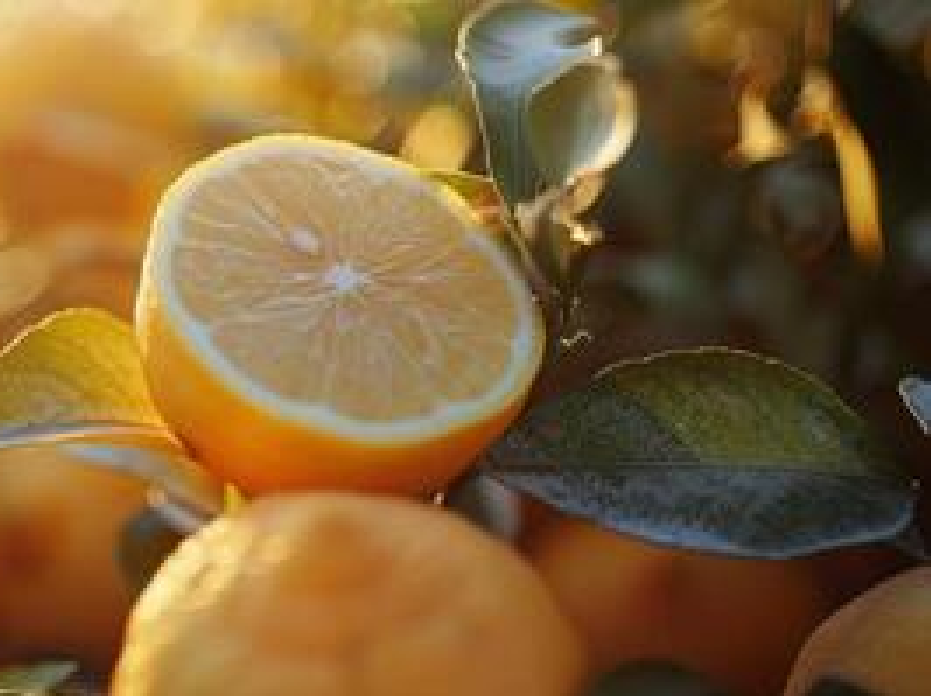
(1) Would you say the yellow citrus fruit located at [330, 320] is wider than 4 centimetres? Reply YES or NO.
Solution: YES
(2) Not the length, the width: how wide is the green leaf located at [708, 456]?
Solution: 3.4 centimetres
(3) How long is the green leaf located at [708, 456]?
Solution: 7.1 centimetres
